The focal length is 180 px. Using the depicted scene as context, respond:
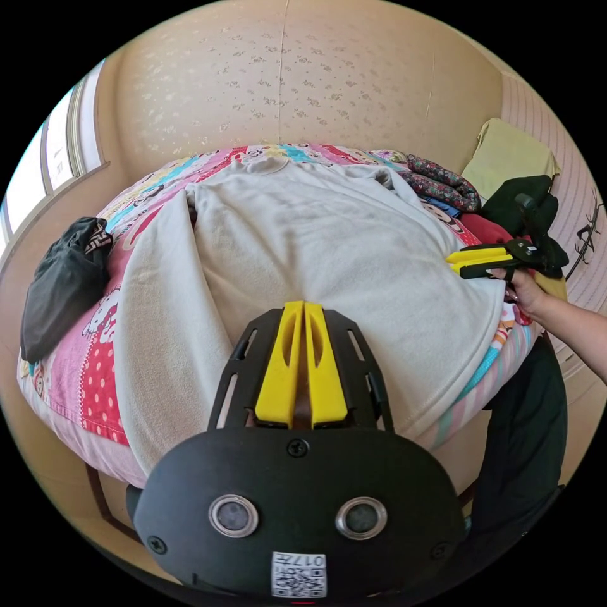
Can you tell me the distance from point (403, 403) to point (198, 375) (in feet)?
0.497

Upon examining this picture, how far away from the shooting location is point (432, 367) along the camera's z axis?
12.4cm

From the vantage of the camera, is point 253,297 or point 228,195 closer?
point 253,297

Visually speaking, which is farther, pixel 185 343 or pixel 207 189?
pixel 207 189

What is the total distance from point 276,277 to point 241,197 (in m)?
0.234

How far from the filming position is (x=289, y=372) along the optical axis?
0.077 metres

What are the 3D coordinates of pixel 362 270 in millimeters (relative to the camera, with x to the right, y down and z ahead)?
(61, -42, 185)

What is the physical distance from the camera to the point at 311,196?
30.4cm

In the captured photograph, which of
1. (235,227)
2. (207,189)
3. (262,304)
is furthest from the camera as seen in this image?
(207,189)

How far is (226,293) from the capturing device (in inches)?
5.85

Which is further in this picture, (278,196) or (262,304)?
(278,196)

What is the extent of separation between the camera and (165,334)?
0.396ft

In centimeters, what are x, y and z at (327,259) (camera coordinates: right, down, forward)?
(2.3, -5.6, 19.3)

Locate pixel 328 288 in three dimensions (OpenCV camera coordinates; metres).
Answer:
(0.021, -0.020, 0.169)

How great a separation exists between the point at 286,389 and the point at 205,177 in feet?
2.211

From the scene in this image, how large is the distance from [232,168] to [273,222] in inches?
14.17

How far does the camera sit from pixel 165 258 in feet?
0.533

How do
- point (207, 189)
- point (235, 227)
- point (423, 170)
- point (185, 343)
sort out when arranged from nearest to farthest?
point (185, 343) → point (235, 227) → point (207, 189) → point (423, 170)

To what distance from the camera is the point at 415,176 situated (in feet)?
1.400

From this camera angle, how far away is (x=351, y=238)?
0.221 metres

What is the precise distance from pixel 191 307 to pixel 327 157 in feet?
3.577

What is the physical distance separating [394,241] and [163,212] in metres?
0.377

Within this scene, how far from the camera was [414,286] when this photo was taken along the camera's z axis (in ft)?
0.575
